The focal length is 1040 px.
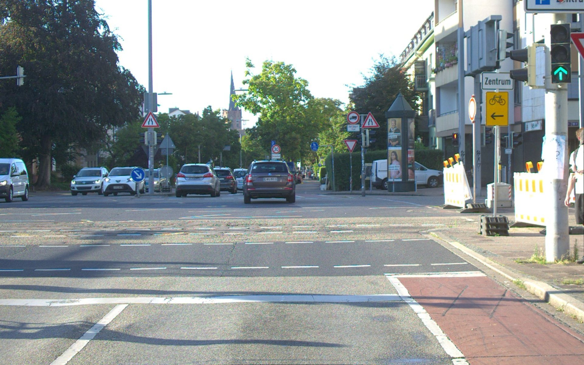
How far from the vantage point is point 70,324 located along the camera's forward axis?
31.6 ft

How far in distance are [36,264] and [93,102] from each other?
65039 mm

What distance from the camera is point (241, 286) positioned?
40.8ft

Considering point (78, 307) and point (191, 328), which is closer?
point (191, 328)

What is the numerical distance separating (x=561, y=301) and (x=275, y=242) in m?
8.21

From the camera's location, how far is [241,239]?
63.1 ft

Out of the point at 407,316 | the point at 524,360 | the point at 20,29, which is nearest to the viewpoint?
the point at 524,360

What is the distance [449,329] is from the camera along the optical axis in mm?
9385

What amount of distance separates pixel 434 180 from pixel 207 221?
1564 inches

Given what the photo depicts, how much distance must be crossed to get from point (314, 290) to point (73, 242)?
7.64 m

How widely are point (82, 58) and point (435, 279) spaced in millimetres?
67838

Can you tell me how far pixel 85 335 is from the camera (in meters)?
9.02

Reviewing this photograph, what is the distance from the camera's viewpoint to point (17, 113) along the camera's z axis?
72.8 meters

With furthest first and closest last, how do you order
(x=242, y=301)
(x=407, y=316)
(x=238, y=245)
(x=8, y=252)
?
(x=238, y=245)
(x=8, y=252)
(x=242, y=301)
(x=407, y=316)

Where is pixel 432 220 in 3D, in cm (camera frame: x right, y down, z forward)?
(319, 94, 2340)

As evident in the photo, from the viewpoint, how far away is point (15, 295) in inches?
459

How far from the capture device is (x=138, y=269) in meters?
14.3

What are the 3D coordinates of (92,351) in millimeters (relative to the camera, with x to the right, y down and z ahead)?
(-1564, 1358, 8236)

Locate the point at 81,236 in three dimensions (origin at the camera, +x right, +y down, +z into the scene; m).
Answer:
(-4.04, 1.10, 20.17)

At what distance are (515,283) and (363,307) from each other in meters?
2.73

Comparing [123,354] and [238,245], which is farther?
[238,245]

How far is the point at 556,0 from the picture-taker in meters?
14.1

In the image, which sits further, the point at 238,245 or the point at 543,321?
the point at 238,245
